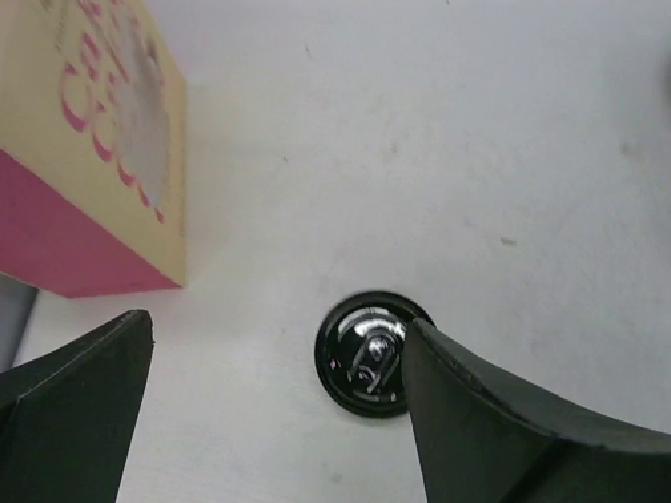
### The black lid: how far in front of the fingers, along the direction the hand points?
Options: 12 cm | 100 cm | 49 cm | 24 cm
12 cm

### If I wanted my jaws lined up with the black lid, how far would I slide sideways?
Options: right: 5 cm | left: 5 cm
right: 5 cm

